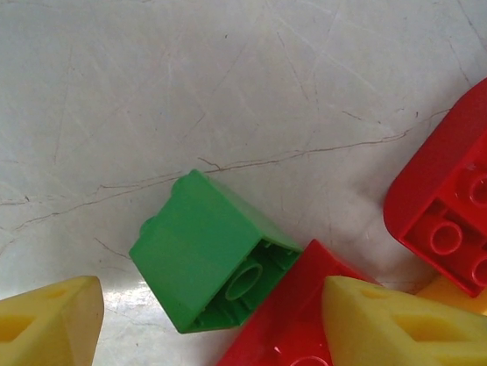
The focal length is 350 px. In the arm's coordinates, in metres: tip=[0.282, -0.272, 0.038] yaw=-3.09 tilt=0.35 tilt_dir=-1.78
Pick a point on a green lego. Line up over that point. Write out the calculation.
Green lego: pixel (211, 256)
Where the gripper would land: (212, 295)
Offset right in the picture ≈ 0.000 m
Offset up in the picture ≈ 0.014 m
Picture right, in the arm's axes = (cos(yaw), sin(yaw)) = (cos(-3.09), sin(-3.09)) = (-0.999, -0.052)
Picture up, in the arm's axes = (-sin(yaw), cos(yaw)) = (0.052, -0.999)
Move = offset right · picture right + offset up · picture up = 0.000 · (-0.999, -0.052) + 0.014 · (0.052, -0.999) = (0.001, -0.014) m
New position = tip + move = (0.282, -0.272) + (0.001, -0.014) = (0.283, -0.286) m
Length of the move = √(0.001² + (-0.014)²) = 0.014 m
Lined up before the move (within 0.02 m)? 0.014 < 0.02, so yes
